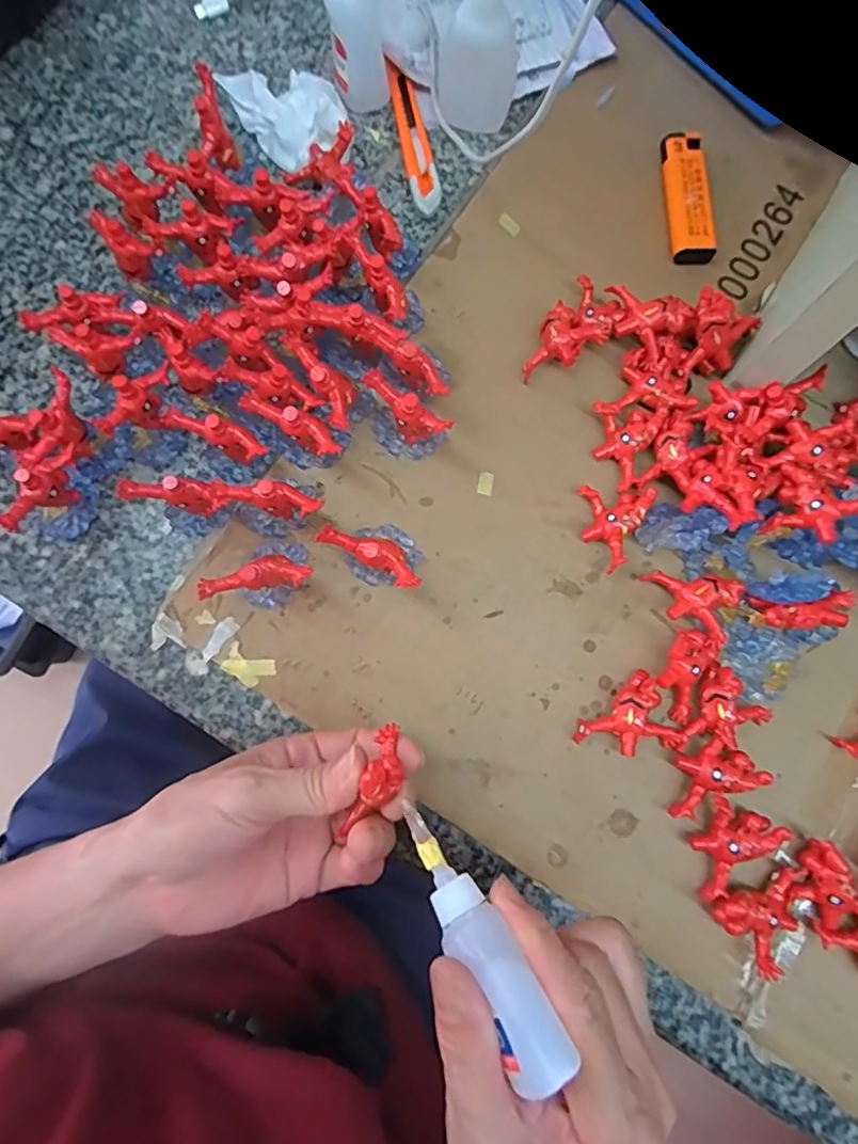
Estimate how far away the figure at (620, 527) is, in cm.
31.7
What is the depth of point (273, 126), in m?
0.35
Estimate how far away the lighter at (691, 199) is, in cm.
35.8
